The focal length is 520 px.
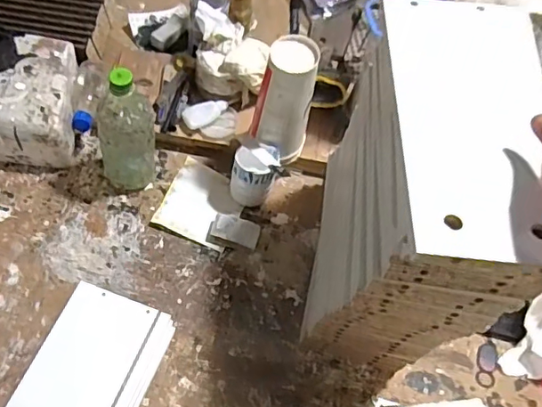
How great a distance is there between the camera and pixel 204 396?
2.032ft

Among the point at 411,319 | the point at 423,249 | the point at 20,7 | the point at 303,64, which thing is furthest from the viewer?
the point at 20,7

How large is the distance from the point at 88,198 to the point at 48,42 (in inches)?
9.42

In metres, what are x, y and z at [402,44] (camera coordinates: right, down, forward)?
(0.111, -0.139, 0.532)

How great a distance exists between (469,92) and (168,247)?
41.6cm

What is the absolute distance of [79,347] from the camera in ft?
1.880

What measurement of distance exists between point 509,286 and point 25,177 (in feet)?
2.103

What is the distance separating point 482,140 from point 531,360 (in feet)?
1.246

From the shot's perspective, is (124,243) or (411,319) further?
(124,243)

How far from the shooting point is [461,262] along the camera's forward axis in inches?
16.16

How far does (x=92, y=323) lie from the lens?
597 millimetres

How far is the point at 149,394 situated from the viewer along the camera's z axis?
602 millimetres

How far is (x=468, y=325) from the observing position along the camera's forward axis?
53.6cm

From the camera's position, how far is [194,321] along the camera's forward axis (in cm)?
67.9

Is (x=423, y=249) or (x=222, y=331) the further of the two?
(x=222, y=331)

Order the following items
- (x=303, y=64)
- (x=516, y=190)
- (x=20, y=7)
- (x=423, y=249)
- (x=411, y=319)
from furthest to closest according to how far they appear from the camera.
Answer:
(x=20, y=7)
(x=303, y=64)
(x=411, y=319)
(x=516, y=190)
(x=423, y=249)

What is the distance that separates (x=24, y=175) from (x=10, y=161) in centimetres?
2.9

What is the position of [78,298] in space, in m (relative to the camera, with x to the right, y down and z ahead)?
(-0.240, 0.118, 0.612)

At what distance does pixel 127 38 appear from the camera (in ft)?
3.017

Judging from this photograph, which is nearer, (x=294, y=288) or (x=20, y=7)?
(x=294, y=288)

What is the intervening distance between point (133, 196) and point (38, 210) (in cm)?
14.2

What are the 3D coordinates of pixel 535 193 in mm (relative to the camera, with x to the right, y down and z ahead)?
(195, -3, 452)

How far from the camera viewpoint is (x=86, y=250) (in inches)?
27.93
